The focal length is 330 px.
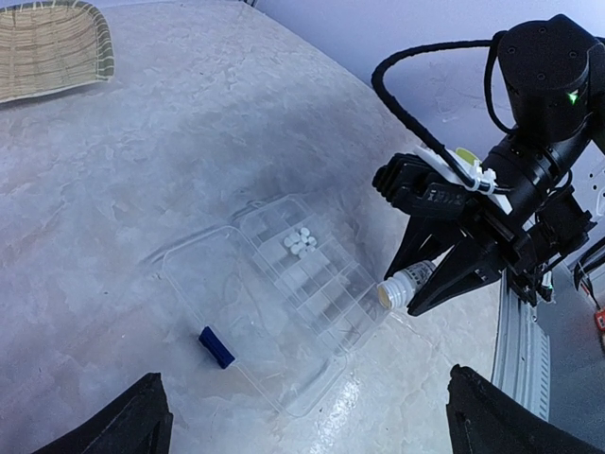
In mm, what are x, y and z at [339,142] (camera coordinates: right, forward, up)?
(46, 410, 107)

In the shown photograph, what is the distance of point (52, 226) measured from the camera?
180mm

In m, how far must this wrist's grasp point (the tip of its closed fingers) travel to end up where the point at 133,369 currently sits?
0.121

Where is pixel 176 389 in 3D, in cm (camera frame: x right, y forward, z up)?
(-7.2, 16.6, -9.2)

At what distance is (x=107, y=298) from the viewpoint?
175mm

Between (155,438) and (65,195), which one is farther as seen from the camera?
(65,195)

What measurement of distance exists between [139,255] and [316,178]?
196 mm

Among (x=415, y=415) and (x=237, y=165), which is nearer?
(x=415, y=415)

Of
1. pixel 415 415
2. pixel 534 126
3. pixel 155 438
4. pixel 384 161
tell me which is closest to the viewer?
pixel 155 438

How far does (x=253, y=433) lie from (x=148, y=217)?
6.35 inches

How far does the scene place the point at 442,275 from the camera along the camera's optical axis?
0.717 ft

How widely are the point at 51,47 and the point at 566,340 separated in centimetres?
83.8

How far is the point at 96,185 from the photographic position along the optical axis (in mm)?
214

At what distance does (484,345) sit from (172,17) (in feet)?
2.060

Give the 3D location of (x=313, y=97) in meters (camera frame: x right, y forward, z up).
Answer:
(0.014, 0.453, 0.185)

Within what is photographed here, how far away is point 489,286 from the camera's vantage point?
1.268ft

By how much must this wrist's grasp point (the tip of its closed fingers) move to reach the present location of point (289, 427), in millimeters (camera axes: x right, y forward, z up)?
(-10, 87, -73)

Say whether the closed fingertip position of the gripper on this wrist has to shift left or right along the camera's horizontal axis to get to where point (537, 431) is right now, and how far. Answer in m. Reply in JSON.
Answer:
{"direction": "right", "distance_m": 0.051}

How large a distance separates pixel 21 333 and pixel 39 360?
0.020 meters

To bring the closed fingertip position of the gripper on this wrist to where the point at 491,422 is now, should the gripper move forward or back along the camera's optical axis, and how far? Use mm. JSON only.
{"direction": "back", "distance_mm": 28}

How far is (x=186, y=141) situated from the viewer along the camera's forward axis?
0.935 ft

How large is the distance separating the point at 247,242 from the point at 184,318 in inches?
3.15

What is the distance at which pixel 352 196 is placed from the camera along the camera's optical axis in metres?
0.352

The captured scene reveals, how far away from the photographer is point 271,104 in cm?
38.9

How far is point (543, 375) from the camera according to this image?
1.091 feet

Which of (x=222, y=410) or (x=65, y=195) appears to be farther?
(x=65, y=195)

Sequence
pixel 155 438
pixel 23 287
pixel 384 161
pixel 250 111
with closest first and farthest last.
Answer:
1. pixel 155 438
2. pixel 23 287
3. pixel 250 111
4. pixel 384 161
